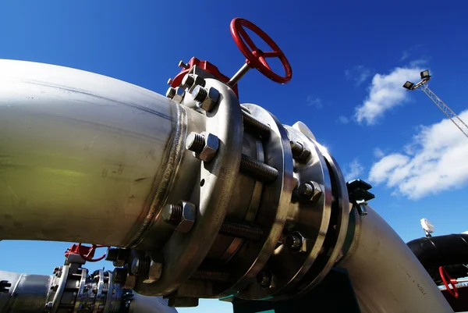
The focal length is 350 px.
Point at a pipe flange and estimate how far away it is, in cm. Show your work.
Position in the image: (209, 195)
Edges: (167, 293), (237, 98)
Apparent span = sqrt((237 - 167)^2 + (293 - 98)^2) = 207 px
Actual span: about 29.2 cm
Depth = focal length * actual span / apparent span = 350 * 29.2 / 207 = 49.4 cm
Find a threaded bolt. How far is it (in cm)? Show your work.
Position in the image: (241, 230)
Edges: (221, 227), (262, 234)
Apparent span = sqrt((262 - 221)^2 + (234 - 227)^2) = 42 px
Actual span: about 6.6 cm
Depth = focal length * actual span / apparent span = 350 * 6.6 / 42 = 55.0 cm
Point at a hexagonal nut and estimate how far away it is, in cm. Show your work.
Position in the image: (187, 217)
Edges: (183, 232), (190, 203)
Apparent span = sqrt((190 - 183)^2 + (232 - 203)^2) = 30 px
Actual span: about 4.2 cm
Depth = focal length * actual span / apparent span = 350 * 4.2 / 30 = 49.0 cm
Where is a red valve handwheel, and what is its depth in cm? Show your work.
Position in the image: (257, 53)
Edges: (232, 20), (288, 81)
Apparent span = sqrt((288 - 232)^2 + (81 - 20)^2) = 83 px
Actual span: about 21.0 cm
Depth = focal length * actual span / apparent span = 350 * 21.0 / 83 = 88.6 cm
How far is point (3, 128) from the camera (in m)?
0.431
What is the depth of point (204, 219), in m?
0.477
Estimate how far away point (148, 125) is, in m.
0.520
